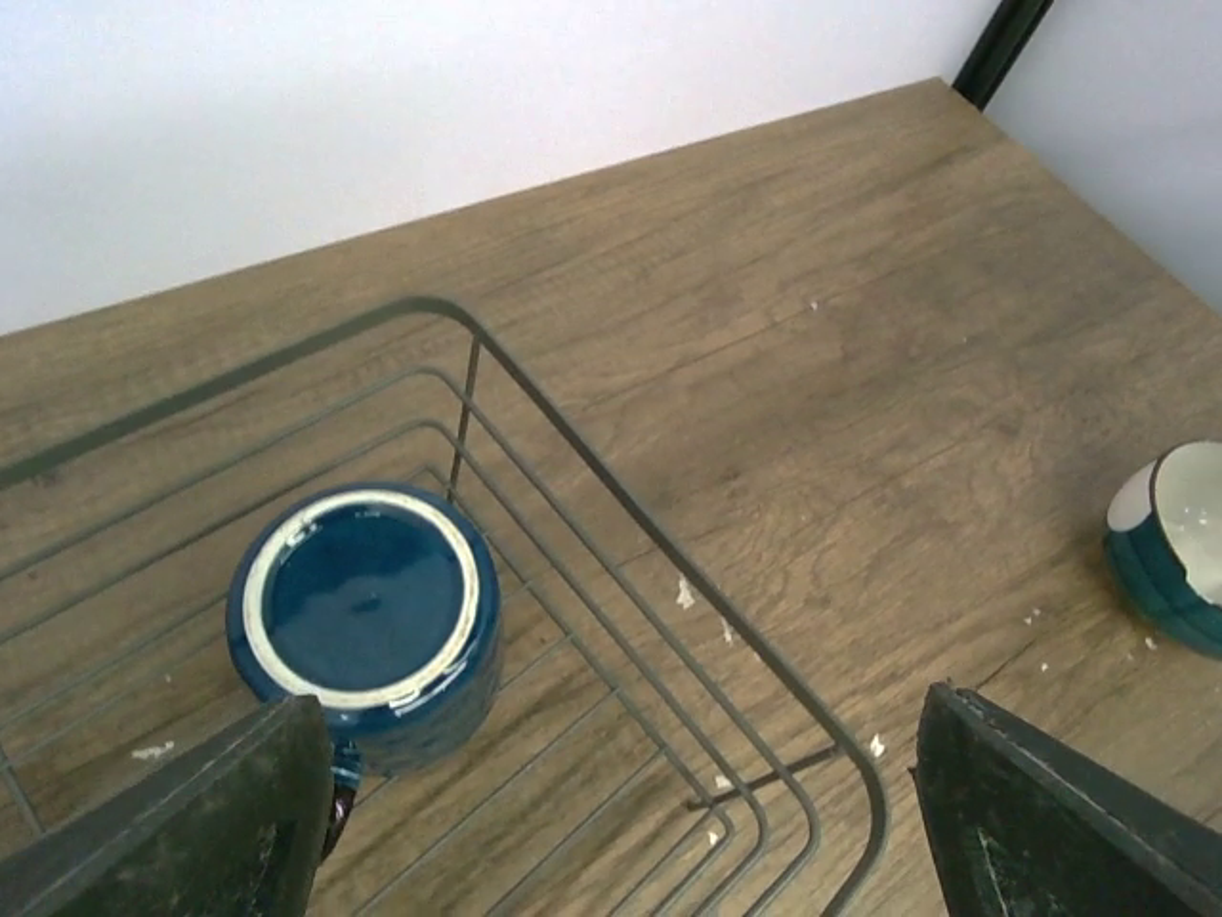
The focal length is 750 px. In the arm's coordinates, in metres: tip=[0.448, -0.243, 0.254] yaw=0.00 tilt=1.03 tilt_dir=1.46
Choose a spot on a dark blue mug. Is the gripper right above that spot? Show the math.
Dark blue mug: pixel (363, 610)
Going straight down, the gripper lands at: (516, 888)
Offset right in the image ≈ -0.057 m
Offset up in the image ≈ 0.068 m
Image right, in the arm's axes = (cos(yaw), sin(yaw)) = (cos(0.00), sin(0.00)) = (1.000, 0.000)
Image up, in the arm's axes = (-sin(yaw), cos(yaw)) = (0.000, 1.000)
Move = offset right * image right + offset up * image up = -0.057 * (1.000, 0.000) + 0.068 * (0.000, 1.000) = (-0.057, 0.068) m
Goal = tip + move = (0.448, -0.243) + (-0.057, 0.068) = (0.391, -0.175) m
Length of the move = sqrt((-0.057)^2 + 0.068^2) = 0.089 m
Lined up (within 0.02 m)? 0.089 >= 0.02, so no
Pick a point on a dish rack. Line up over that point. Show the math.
Dish rack: pixel (646, 768)
Going straight down, the gripper lands at: (516, 888)
Offset right in the image ≈ 0.052 m
Offset up in the image ≈ 0.046 m
Image right, in the arm's axes = (cos(yaw), sin(yaw)) = (cos(0.00), sin(0.00)) = (1.000, 0.000)
Image up, in the arm's axes = (-sin(yaw), cos(yaw)) = (0.000, 1.000)
Move = offset right * image right + offset up * image up = 0.052 * (1.000, 0.000) + 0.046 * (0.000, 1.000) = (0.052, 0.046) m
Goal = tip + move = (0.448, -0.243) + (0.052, 0.046) = (0.500, -0.197) m
Length of the move = sqrt(0.052^2 + 0.046^2) = 0.069 m
Lined up already (within 0.02 m)? 0.069 >= 0.02, so no
